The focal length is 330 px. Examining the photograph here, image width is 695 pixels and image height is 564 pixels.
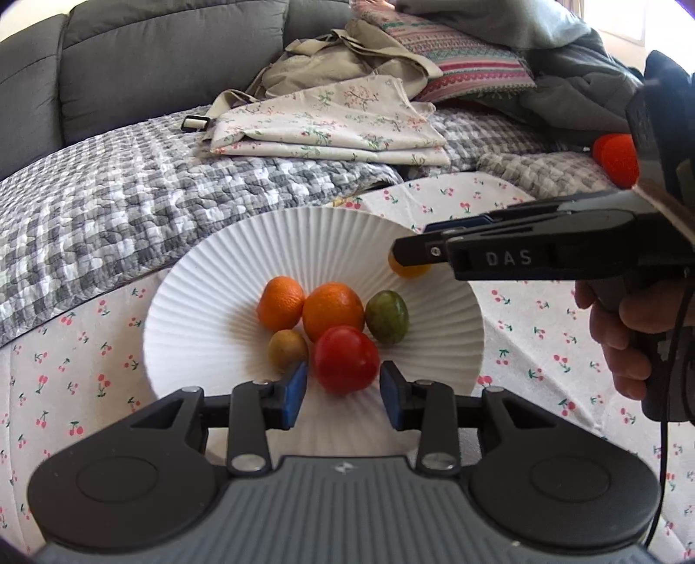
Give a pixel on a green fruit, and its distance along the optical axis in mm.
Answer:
(387, 317), 194 mm

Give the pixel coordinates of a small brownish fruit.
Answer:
(287, 349)

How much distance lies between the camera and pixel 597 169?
0.365 meters

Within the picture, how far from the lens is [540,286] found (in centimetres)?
26.6

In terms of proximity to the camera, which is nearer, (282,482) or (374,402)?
(282,482)

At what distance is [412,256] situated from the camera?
0.631ft

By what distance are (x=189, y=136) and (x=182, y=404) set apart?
0.460 metres

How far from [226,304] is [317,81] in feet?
1.565

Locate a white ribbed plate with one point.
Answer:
(204, 330)

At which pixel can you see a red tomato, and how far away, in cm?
(345,365), 16.3 cm

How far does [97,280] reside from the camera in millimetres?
232

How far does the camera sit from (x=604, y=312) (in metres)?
0.120

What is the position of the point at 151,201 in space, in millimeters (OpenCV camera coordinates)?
(-189, -89, 270)

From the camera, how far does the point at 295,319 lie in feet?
0.661

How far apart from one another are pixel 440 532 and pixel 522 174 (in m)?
0.442

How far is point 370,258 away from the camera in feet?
0.824

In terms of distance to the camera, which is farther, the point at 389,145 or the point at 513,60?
the point at 513,60

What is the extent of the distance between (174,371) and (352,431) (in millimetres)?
104

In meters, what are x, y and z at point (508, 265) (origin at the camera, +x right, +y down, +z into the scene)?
(0.065, -0.010, 0.115)

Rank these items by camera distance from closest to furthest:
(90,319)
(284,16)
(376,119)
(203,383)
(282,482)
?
(282,482)
(203,383)
(90,319)
(376,119)
(284,16)

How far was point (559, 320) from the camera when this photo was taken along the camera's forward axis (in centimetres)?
23.8
